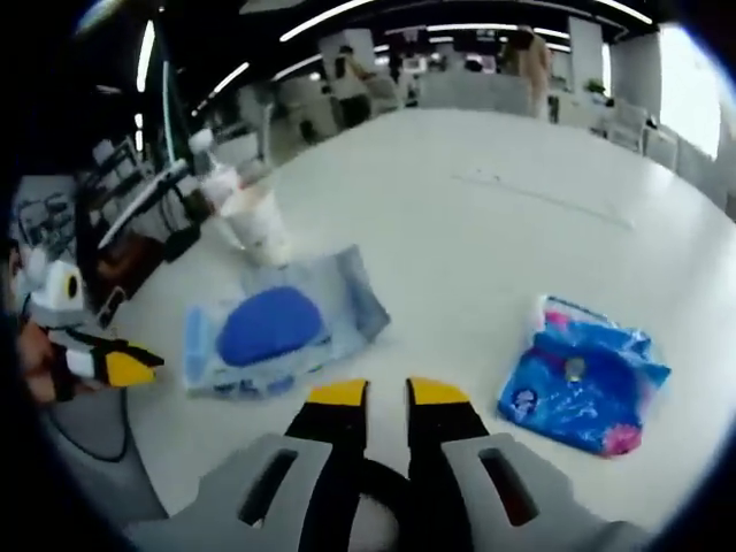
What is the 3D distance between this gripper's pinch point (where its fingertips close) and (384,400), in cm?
3.6

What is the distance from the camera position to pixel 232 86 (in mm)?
2729

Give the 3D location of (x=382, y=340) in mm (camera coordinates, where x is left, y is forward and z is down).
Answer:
(-3, 178, 53)

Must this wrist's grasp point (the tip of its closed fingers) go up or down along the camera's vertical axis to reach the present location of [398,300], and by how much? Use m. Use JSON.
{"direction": "up", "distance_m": 0.030}

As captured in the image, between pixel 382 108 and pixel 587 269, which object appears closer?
pixel 587 269

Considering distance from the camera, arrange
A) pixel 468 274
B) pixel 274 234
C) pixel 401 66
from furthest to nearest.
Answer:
pixel 401 66 > pixel 274 234 > pixel 468 274

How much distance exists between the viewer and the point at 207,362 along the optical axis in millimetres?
176

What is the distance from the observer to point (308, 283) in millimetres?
219

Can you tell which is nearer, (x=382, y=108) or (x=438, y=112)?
(x=438, y=112)

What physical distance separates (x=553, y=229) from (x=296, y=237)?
313 mm

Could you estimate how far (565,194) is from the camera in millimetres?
264

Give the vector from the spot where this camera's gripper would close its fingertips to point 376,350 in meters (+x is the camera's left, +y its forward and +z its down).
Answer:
(0.012, 0.046, 0.003)

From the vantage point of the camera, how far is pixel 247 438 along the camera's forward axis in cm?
13.2

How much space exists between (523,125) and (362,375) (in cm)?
76.4

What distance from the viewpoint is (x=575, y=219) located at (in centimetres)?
22.7

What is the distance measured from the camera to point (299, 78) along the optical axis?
118.31 inches

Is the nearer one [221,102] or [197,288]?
[197,288]

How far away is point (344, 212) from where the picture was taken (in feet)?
1.047

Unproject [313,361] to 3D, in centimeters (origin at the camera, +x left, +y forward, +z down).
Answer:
(4.7, 16.6, 6.7)

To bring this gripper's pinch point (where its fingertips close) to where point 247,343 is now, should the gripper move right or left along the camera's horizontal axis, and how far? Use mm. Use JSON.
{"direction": "left", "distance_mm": 122}

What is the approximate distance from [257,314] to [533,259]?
0.864 feet

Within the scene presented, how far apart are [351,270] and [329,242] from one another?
8.8 centimetres

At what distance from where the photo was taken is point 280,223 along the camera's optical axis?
9.91 inches

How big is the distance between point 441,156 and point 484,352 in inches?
14.37

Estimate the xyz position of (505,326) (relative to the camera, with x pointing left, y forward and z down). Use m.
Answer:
(-0.096, 0.164, 0.042)

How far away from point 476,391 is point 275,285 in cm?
19.8

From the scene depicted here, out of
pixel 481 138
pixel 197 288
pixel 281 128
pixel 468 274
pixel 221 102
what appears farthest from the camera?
pixel 281 128
